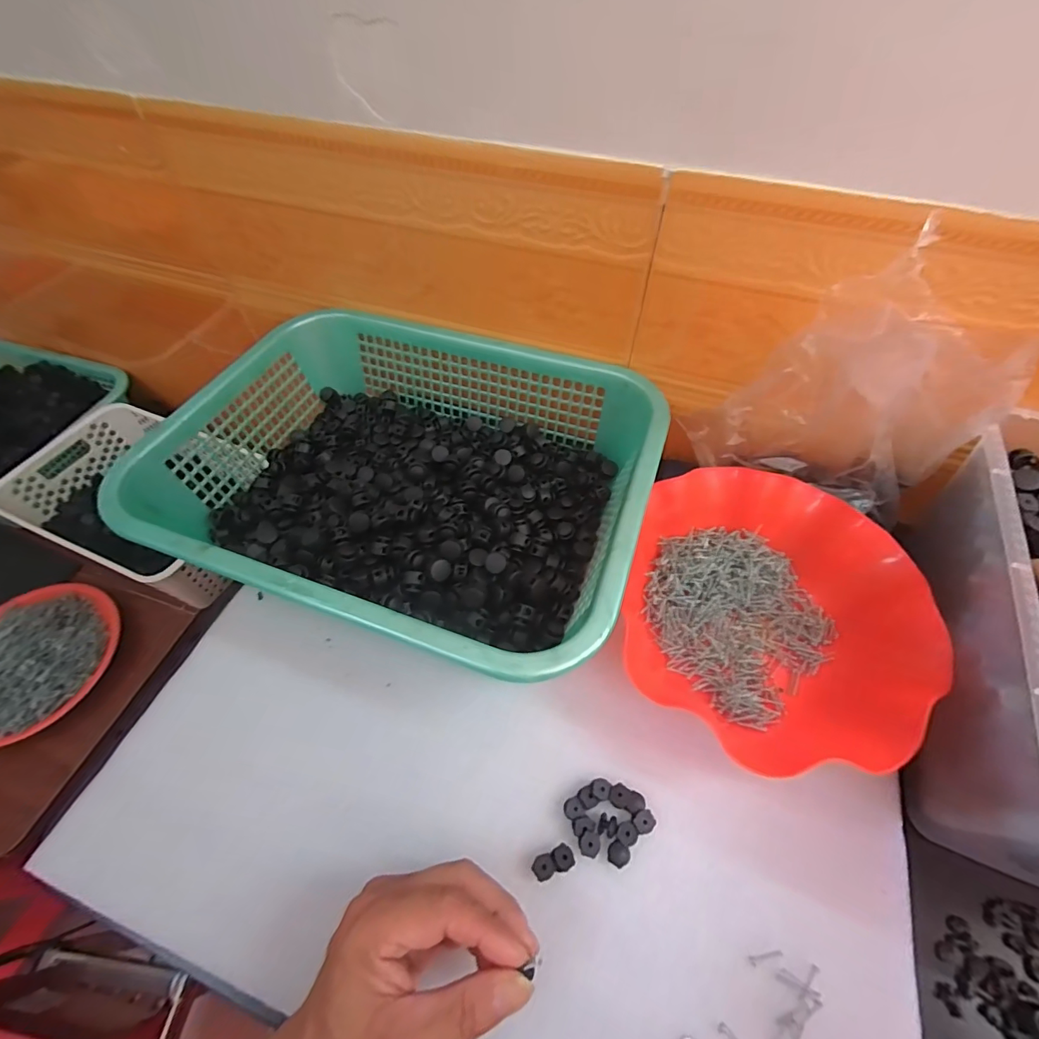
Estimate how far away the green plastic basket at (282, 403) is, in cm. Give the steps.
Edge pixels: (109, 470), (620, 611)
Actual size ≈ 46.0 cm
Apparent size = √((620 - 109)² + (611 - 470)²) = 530 px
Focal length ≈ 480 px
Depth = focal length · actual size / apparent size = 480 · 46.0 / 530 = 41.7 cm
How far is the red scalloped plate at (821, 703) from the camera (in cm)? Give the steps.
Edge pixels: (621, 647), (952, 647)
Actual size ≈ 24.7 cm
Apparent size = 952 - 621 = 331 px
Depth = focal length · actual size / apparent size = 480 · 24.7 / 331 = 35.8 cm
